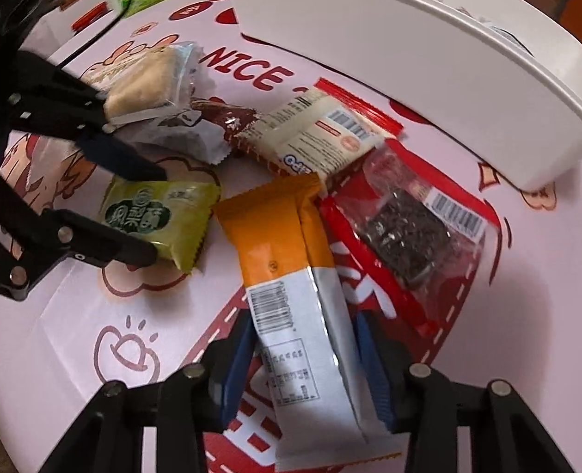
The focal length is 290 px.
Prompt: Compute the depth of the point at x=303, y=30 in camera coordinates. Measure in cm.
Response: Roughly 17.3 cm.

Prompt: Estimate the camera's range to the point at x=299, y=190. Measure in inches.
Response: It's 4.7 in away.

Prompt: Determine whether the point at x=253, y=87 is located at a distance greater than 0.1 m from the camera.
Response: yes

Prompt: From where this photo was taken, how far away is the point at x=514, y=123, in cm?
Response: Estimated at 11.3 cm.

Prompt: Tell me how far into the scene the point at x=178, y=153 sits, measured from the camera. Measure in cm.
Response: I'd say 16.8 cm.

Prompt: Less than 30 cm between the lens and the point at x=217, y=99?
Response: yes

